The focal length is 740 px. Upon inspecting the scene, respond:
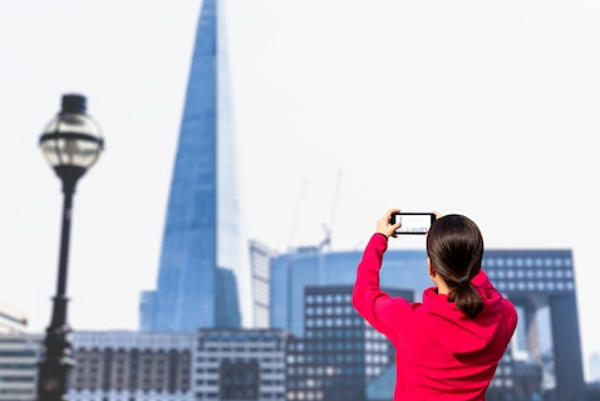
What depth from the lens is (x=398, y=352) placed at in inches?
113

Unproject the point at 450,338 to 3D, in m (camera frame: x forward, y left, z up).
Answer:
(2.62, -0.53, -0.49)

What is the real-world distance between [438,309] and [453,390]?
313 millimetres

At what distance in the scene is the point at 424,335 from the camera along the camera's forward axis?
2.63m

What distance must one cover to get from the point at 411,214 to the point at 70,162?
9.18m

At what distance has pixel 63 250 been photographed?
10.9 m

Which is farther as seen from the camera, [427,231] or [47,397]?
[47,397]

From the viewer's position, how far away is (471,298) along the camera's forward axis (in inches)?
101

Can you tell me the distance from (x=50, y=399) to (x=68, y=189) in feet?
10.4

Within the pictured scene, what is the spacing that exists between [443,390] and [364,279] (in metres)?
0.52

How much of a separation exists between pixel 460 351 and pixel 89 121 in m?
9.80

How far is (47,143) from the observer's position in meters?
11.2

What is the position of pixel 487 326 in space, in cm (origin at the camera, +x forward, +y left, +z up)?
(264, -68, -45)

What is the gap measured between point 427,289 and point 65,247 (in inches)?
359

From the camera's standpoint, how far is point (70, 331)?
34.6 feet

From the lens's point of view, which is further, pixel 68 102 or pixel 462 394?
pixel 68 102

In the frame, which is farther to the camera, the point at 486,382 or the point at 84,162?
the point at 84,162

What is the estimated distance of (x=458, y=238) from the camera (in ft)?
8.51

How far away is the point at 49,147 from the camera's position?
1121 centimetres

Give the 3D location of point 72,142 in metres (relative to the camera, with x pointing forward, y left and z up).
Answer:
(11.21, 3.45, 0.88)

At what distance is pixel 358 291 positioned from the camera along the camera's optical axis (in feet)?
9.62
